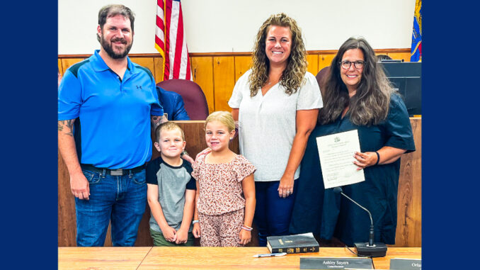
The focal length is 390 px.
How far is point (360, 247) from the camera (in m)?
1.47
